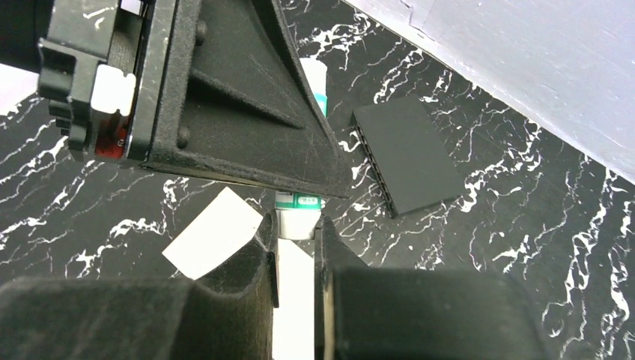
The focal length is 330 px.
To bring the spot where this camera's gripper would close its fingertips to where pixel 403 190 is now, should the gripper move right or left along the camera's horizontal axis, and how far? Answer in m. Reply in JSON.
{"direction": "right", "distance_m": 0.115}

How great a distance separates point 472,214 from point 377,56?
0.283 m

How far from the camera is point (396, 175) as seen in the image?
41.7 centimetres

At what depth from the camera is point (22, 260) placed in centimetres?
37.1

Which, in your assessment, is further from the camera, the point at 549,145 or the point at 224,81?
the point at 549,145

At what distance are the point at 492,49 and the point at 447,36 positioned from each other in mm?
73

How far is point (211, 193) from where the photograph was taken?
41.6 centimetres

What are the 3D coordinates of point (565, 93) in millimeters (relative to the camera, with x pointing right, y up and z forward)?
(350, 127, 453)

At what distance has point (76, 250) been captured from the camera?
1.245 feet

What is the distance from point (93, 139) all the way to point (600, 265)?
0.552 metres

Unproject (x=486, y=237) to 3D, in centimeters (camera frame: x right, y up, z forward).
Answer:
(21.9, -7.0, 42.0)

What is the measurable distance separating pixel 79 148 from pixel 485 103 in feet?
1.784

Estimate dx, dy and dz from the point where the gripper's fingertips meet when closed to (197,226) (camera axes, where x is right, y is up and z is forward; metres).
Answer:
(-0.140, -0.036, 0.247)

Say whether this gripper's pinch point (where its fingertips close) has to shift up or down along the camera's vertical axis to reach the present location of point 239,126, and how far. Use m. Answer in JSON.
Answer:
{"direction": "up", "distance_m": 0.035}

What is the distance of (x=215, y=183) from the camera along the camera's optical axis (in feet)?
1.380

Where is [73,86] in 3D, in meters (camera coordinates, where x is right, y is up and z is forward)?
(-0.046, 0.018, 0.060)

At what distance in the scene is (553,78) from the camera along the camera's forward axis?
1.481 ft

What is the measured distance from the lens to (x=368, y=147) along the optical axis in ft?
1.415

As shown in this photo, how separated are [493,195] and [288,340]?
32.7 centimetres

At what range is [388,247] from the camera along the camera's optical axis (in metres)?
0.406

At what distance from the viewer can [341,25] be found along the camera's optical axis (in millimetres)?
540

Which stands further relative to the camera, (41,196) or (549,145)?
(549,145)

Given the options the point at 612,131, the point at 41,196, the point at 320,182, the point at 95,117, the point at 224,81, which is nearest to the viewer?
the point at 95,117

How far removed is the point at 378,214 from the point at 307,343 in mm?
176

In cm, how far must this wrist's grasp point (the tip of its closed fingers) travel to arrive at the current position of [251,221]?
26.7

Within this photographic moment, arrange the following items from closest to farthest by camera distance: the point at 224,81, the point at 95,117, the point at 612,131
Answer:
the point at 95,117 < the point at 224,81 < the point at 612,131

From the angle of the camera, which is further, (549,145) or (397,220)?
(549,145)
